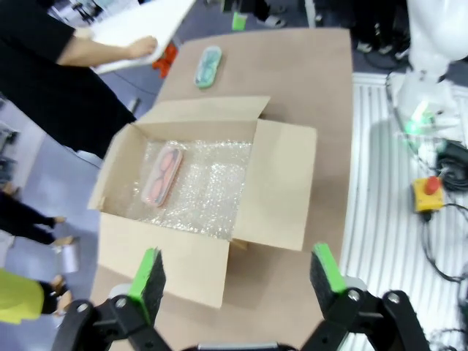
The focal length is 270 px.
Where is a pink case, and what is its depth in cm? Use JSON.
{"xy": [162, 175], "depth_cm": 64.8}
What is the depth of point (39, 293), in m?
1.348
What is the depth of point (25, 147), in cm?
283.5
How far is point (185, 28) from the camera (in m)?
2.506
